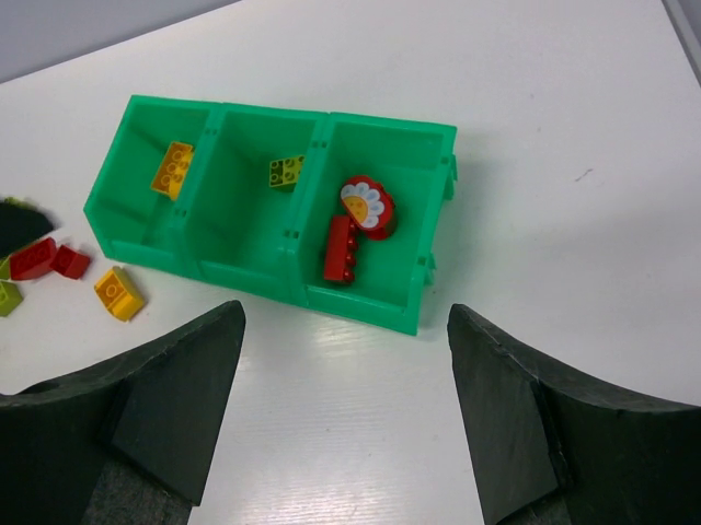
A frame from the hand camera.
- Determine whether pixel (133, 452) or pixel (95, 231) is closer to the camera.
- Pixel (133, 452)
- What's the range from the camera to pixel (676, 359)?
- 34.6 cm
- camera to pixel (39, 255) distance pls
- 51.7 cm
- Is pixel (244, 403) or pixel (512, 436) the nearer one?
- Pixel (512, 436)
